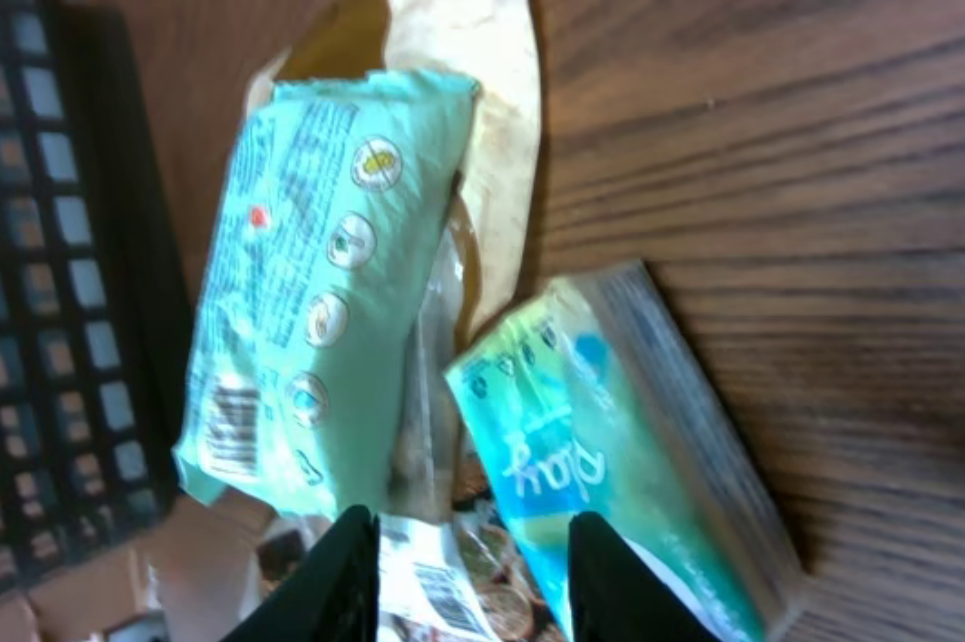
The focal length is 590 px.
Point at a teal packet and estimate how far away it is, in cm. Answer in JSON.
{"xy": [590, 407], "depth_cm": 11.2}
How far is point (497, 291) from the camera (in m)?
0.146
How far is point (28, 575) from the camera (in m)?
0.312
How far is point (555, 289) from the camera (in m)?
0.115
